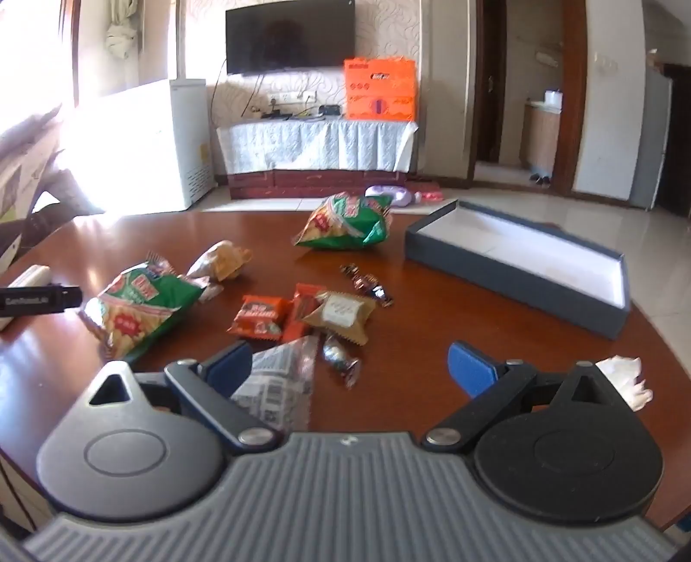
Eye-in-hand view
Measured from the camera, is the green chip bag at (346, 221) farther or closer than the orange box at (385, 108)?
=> Closer
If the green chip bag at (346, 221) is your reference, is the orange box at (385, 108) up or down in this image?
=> Up
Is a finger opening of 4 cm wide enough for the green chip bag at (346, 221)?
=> Nope
